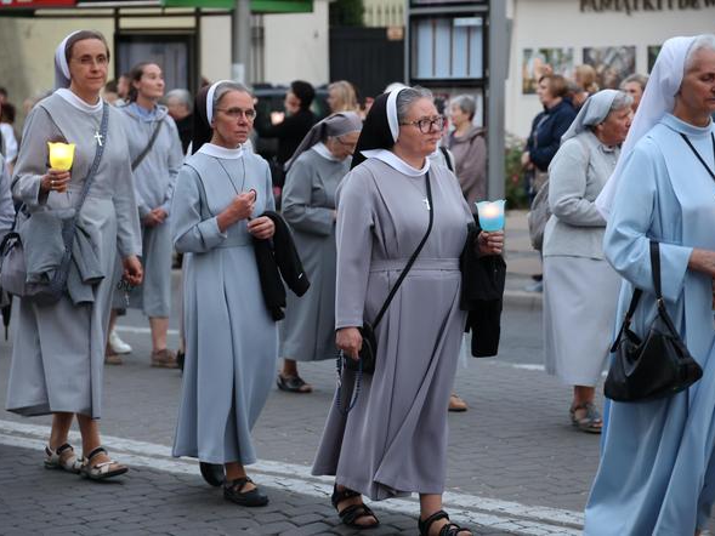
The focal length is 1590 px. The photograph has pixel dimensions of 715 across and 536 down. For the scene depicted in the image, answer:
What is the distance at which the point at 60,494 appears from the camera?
7.51m

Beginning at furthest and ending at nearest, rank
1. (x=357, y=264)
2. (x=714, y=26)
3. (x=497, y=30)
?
1. (x=714, y=26)
2. (x=497, y=30)
3. (x=357, y=264)

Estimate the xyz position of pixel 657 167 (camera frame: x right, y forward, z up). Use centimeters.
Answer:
(110, 582, 37)

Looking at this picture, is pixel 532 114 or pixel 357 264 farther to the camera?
pixel 532 114

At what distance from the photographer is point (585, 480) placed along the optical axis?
7.80 meters

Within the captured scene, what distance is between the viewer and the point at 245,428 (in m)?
7.24

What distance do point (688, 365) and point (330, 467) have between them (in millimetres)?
1873

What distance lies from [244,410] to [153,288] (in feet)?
15.5

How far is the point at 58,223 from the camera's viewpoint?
764 centimetres

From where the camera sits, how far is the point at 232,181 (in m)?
7.38

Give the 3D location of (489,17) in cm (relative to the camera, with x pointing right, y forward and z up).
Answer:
(132, 1585, 251)

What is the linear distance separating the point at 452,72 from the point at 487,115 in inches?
25.7

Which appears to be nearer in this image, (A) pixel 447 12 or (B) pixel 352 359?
(B) pixel 352 359

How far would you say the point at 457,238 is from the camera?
6648mm

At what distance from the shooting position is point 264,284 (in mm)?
7328

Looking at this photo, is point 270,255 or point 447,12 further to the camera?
point 447,12

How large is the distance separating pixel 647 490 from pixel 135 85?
694 centimetres

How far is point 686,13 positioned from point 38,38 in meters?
11.5

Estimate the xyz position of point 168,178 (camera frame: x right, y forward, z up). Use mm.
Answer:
(-1420, 11891, 669)

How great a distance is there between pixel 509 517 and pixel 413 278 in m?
1.24

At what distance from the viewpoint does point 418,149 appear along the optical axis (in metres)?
6.60

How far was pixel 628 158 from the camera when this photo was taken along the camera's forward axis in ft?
19.5

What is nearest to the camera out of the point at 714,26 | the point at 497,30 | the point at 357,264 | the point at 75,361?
the point at 357,264
